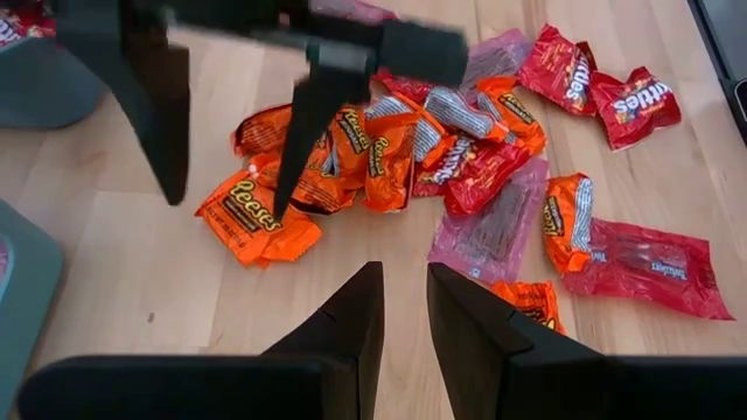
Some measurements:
> Of the two ends of the x-interval covering the red packet @ <649, 264> and the pinkish-mauve wrapper @ <455, 251>, which, right or left, is set by the red packet @ <649, 264>?
1. left
2. right
2
> If the red wrapper @ <636, 103> slid sideways at a constant speed, which way, left or right, would get it out of the photo sooner?
1. left
2. right
2
> Turn the image a quarter turn anticlockwise: which of the red wrapper @ <636, 103> or the red packet @ <649, 264> is then nearer the left-hand edge?
1. the red wrapper
2. the red packet
1
> A gripper heading camera-left to come level with the orange packet @ <263, 239> halts here. Which error is this, overshot or stopped short?
1. overshot
2. stopped short
2
> Suppose a straight sweep across the picture passes the red wrapper @ <636, 103> and then the pinkish-mauve wrapper @ <455, 251>. Does it end on the left or right side?
1. right
2. left
2
